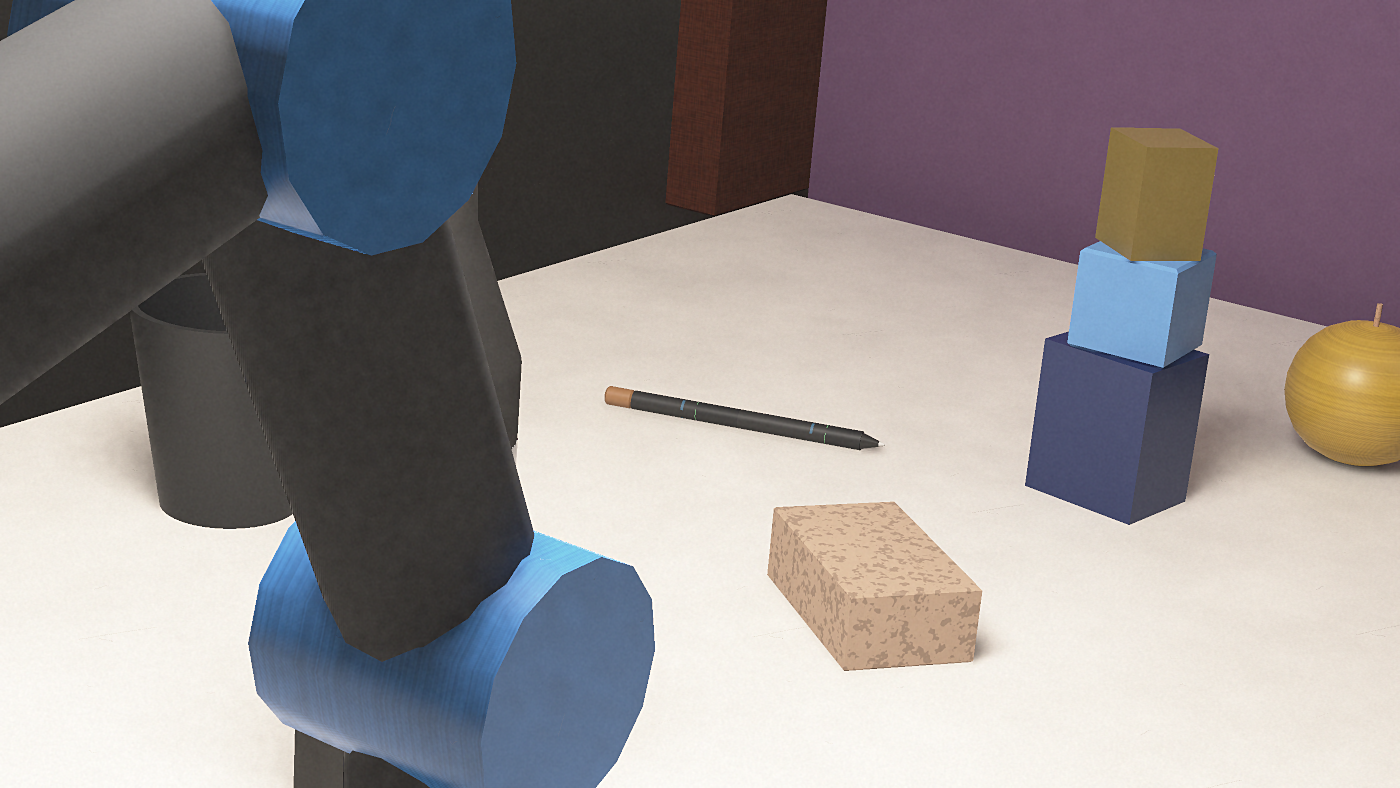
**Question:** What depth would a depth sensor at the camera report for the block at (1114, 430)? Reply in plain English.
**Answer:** The camera depth at the block at (1114, 430) is 92.1 centimetres.

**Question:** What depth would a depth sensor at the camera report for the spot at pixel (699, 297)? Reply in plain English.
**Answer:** The camera depth at the spot at pixel (699, 297) is 117.7 centimetres.

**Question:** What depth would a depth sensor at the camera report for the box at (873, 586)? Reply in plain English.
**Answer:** The camera depth at the box at (873, 586) is 77.6 centimetres.

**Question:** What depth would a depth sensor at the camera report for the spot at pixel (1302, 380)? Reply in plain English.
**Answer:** The camera depth at the spot at pixel (1302, 380) is 100.0 centimetres.

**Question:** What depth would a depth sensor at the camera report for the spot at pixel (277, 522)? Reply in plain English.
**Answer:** The camera depth at the spot at pixel (277, 522) is 85.8 centimetres.

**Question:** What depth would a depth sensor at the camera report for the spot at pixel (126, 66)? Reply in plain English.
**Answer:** The camera depth at the spot at pixel (126, 66) is 35.3 centimetres.

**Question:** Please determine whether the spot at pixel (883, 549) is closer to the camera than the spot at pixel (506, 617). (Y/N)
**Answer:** N

